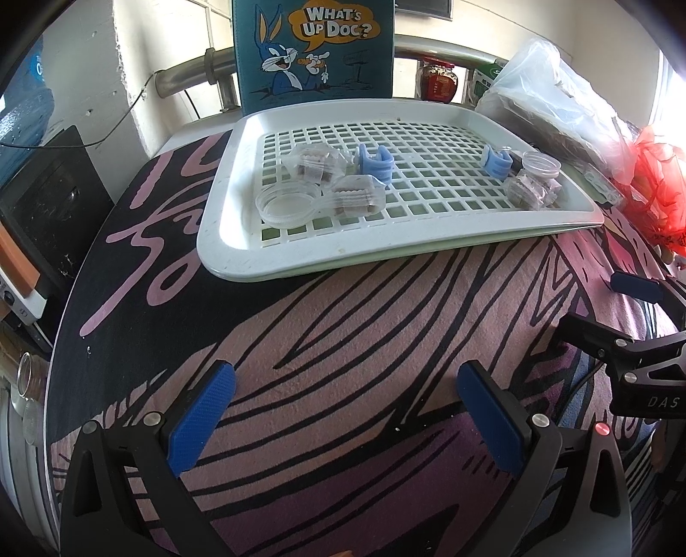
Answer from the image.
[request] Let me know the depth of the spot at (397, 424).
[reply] 3.9 inches
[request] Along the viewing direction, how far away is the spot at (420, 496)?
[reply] 3.1 inches
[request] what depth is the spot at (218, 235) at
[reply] 4.5 inches
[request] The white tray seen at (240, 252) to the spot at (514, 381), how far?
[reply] 5.7 inches
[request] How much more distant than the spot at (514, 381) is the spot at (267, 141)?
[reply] 5.4 inches
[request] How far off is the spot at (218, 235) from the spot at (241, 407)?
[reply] 3.2 inches
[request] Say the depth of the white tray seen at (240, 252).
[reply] 4.3 inches
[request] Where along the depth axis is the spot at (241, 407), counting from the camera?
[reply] 4.0 inches
